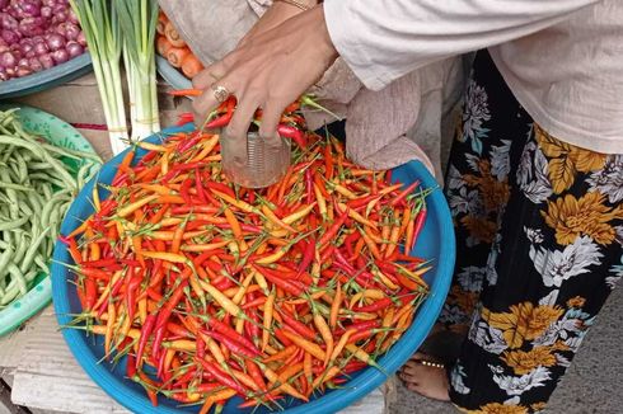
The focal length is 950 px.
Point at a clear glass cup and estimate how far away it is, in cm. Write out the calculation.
Pixel: (254, 160)
Endpoints: (223, 159), (290, 161)
Span in the image = sqrt((290 - 223)^2 + (161 - 159)^2) = 67 px
Real span: about 6.9 cm
Distance from the camera = focal length * real span / span in the image = 950 * 6.9 / 67 = 97.8 cm
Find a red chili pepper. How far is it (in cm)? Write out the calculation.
Pixel: (233, 344)
Endpoints: (202, 330), (258, 356)
Span in the image = sqrt((258 - 202)^2 + (356 - 330)^2) = 62 px
Real span: about 6.2 cm
Distance from the camera = focal length * real span / span in the image = 950 * 6.2 / 62 = 95.0 cm
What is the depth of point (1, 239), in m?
1.163
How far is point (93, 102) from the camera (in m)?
1.424
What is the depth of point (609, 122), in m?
0.908
